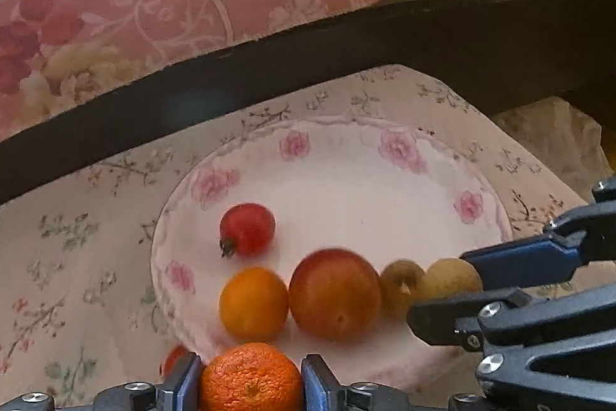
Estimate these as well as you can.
How much is the width of the red tomato at (248, 228)?
~0.030 m
Is the red tomato at (248, 228) nearer to the camera than the larger red-orange fruit at (335, 293), or the other way round?
the larger red-orange fruit
What's nearer the camera in this picture, the brown longan at (401, 277) or the white floral plate at (357, 159)?
the brown longan
Work out how far the tangerine at (250, 394) is from the camera's viewpoint.
~0.134 m
